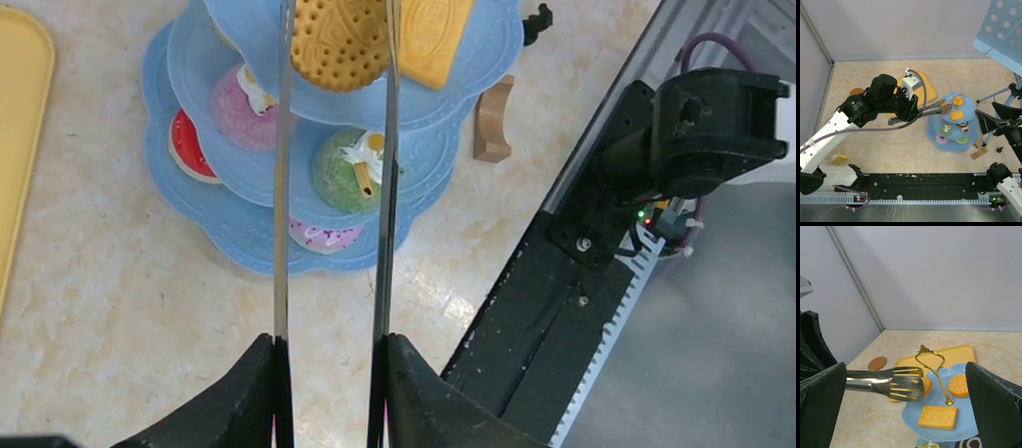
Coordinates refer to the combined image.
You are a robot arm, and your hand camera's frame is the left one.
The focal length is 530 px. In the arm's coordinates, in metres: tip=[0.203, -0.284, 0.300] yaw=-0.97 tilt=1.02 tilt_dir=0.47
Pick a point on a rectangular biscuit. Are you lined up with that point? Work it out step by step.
Rectangular biscuit: pixel (435, 32)
Spot straight below the gripper: (259, 351)
Gap right in the image ≈ 0.063 m
Gap up in the image ≈ 0.149 m
Image right, in the arm's axes = (cos(yaw), sin(yaw)) = (cos(-0.97), sin(-0.97)) = (0.565, -0.825)
Image up, in the arm's axes = (-sin(yaw), cos(yaw)) = (0.825, 0.565)
Move = gap right × image right + gap up × image up = 0.063 × (0.565, -0.825) + 0.149 × (0.825, 0.565) = (0.159, 0.032) m
Goal = tip + move = (0.203, -0.284) + (0.159, 0.032) = (0.362, -0.252) m
Distance to move = √(0.159² + 0.032²) = 0.162 m
Lined up (within 0.02 m)? 0.162 ≥ 0.02, so no
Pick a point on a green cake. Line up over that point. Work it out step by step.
Green cake: pixel (349, 171)
Spot straight below the gripper: (259, 351)
Gap right in the image ≈ 0.044 m
Gap up in the image ≈ 0.110 m
Image right, in the arm's axes = (cos(yaw), sin(yaw)) = (cos(-0.97), sin(-0.97)) = (0.565, -0.825)
Image up, in the arm's axes = (-sin(yaw), cos(yaw)) = (0.825, 0.565)
Move = gap right × image right + gap up × image up = 0.044 × (0.565, -0.825) + 0.110 × (0.825, 0.565) = (0.116, 0.026) m
Goal = tip + move = (0.203, -0.284) + (0.116, 0.026) = (0.319, -0.258) m
Distance to move = √(0.116² + 0.026²) = 0.119 m
Already lined up (within 0.02 m)? 0.119 ≥ 0.02, so no
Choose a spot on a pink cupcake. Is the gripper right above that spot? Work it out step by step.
Pink cupcake: pixel (241, 111)
Spot straight below the gripper: (259, 351)
Gap right in the image ≈ -0.024 m
Gap up in the image ≈ 0.144 m
Image right, in the arm's axes = (cos(yaw), sin(yaw)) = (cos(-0.97), sin(-0.97)) = (0.565, -0.825)
Image up, in the arm's axes = (-sin(yaw), cos(yaw)) = (0.825, 0.565)
Move = gap right × image right + gap up × image up = -0.024 × (0.565, -0.825) + 0.144 × (0.825, 0.565) = (0.105, 0.101) m
Goal = tip + move = (0.203, -0.284) + (0.105, 0.101) = (0.308, -0.183) m
Distance to move = √(0.105² + 0.101²) = 0.146 m
Lined up (within 0.02 m)? 0.146 ≥ 0.02, so no
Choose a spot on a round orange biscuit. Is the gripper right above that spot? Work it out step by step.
Round orange biscuit: pixel (337, 38)
Spot straight below the gripper: (259, 351)
Gap right in the image ≈ 0.011 m
Gap up in the image ≈ 0.124 m
Image right, in the arm's axes = (cos(yaw), sin(yaw)) = (cos(-0.97), sin(-0.97)) = (0.565, -0.825)
Image up, in the arm's axes = (-sin(yaw), cos(yaw)) = (0.825, 0.565)
Move = gap right × image right + gap up × image up = 0.011 × (0.565, -0.825) + 0.124 × (0.825, 0.565) = (0.109, 0.061) m
Goal = tip + move = (0.203, -0.284) + (0.109, 0.061) = (0.312, -0.223) m
Distance to move = √(0.109² + 0.061²) = 0.125 m
Lined up (within 0.02 m)? 0.125 ≥ 0.02, so no
